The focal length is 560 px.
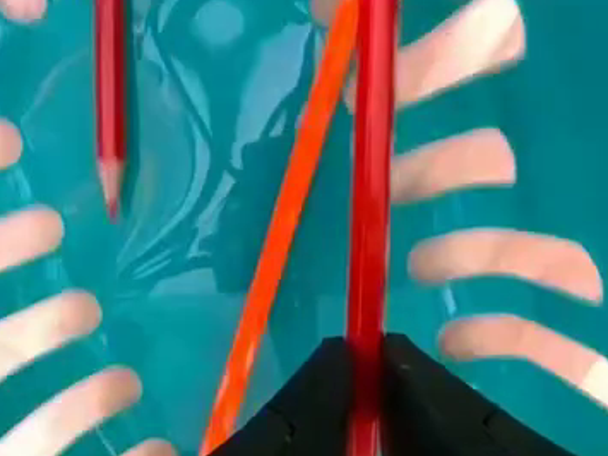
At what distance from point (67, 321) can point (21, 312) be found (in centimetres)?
1.2

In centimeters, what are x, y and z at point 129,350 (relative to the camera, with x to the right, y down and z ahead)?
(-5.1, 3.6, 16.2)

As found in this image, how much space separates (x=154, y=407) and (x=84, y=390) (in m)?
0.021

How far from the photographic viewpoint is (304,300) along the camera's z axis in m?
0.162

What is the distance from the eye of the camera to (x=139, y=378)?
163mm

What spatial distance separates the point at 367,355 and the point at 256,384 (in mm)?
73

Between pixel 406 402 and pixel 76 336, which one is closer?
pixel 406 402

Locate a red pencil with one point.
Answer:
(372, 155)

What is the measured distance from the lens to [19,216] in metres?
0.155

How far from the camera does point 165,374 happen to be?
0.536 ft

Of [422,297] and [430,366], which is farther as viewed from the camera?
[422,297]

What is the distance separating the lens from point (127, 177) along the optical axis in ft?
0.515

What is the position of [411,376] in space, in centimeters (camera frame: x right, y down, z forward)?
(1.7, 2.3, 8.3)

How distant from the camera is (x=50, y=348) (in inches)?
6.14

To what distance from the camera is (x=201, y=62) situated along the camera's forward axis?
0.505ft

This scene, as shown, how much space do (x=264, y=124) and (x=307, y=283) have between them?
47 mm

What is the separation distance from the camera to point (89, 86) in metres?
0.153
